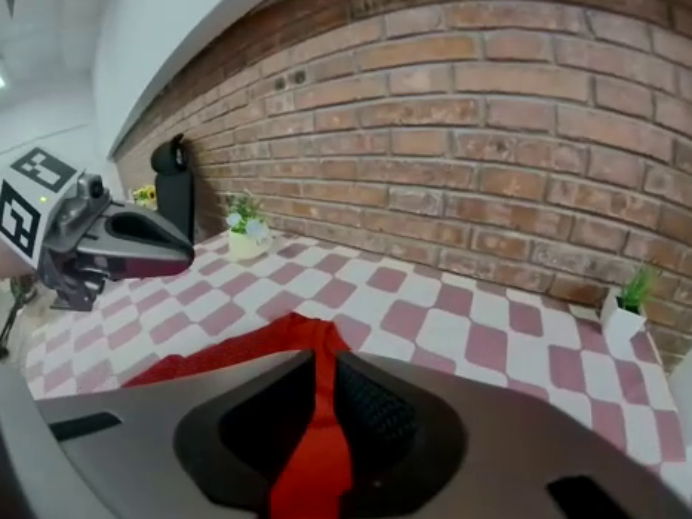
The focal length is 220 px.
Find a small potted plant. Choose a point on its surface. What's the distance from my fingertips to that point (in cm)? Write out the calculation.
Where the fingertips would meet: at (310, 347), depth: about 10.7 cm
Small potted plant: at (252, 246), depth: about 57.9 cm
Ahead = object depth - fingertip depth = 57.9 - 10.7 = 47.2 cm
Right of the fingertips: about -18.3 cm
Down from the fingertips: about -4.2 cm
Distance = sqrt(ahead^2 + right^2 + down^2) = sqrt(47.2^2 + (-18.3)^2 + (-4.2)^2) = 50.8 cm
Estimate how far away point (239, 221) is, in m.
0.534
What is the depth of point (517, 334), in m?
0.279
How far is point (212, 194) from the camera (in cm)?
95.2
